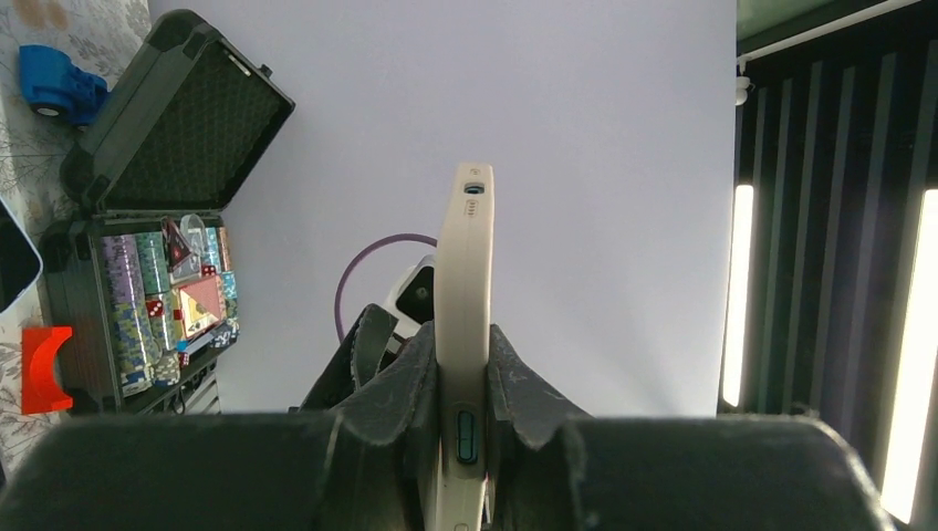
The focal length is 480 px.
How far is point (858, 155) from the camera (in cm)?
187.0
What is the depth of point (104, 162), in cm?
43.6
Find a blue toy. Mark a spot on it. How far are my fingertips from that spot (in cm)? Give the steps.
Where the fingertips would meet: at (464, 330), depth ≈ 14.9 cm
Blue toy: at (66, 93), depth ≈ 45.1 cm
Ahead = object depth - fingertip depth = 45.1 - 14.9 = 30.2 cm
Right of the fingertips ≈ -38.6 cm
Down from the fingertips ≈ -18.9 cm
Total distance = √(ahead² + right² + down²) = √(30.2² + (-38.6)² + (-18.9)²) = 52.5 cm
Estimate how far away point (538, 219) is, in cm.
83.4
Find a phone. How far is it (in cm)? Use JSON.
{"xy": [21, 262], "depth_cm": 41.2}
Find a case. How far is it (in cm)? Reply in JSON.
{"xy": [167, 152], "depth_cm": 53.6}
